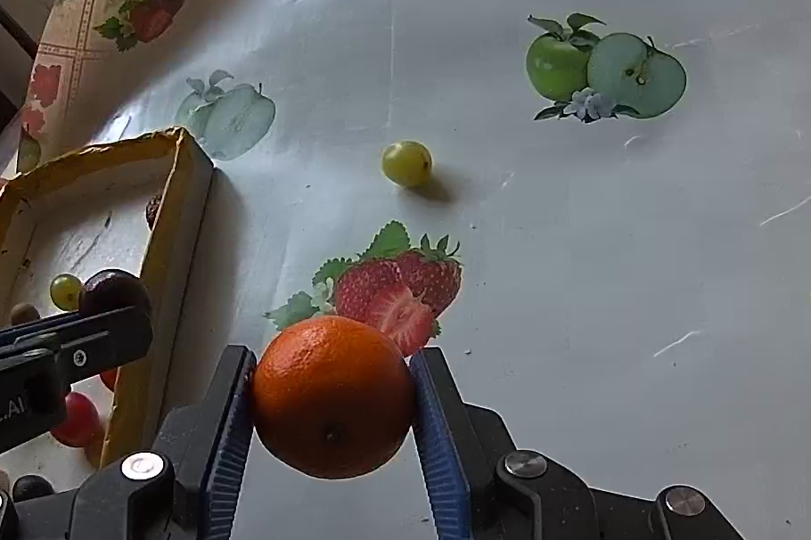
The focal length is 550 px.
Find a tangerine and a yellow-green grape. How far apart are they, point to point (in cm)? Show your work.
Tangerine: at (331, 388), depth ≈ 10.3 cm
Yellow-green grape: at (405, 164), depth ≈ 27.3 cm
Difference in the image plane ≈ 7.2 cm
Depth difference = 27.3 - 10.3 = 17.0 cm
Total distance = √(difference in the image plane² + depth difference²) = √(7.2² + 17.0²) = 18.5 cm
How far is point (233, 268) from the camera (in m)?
0.30
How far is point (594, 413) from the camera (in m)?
0.18
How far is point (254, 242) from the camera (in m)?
0.31
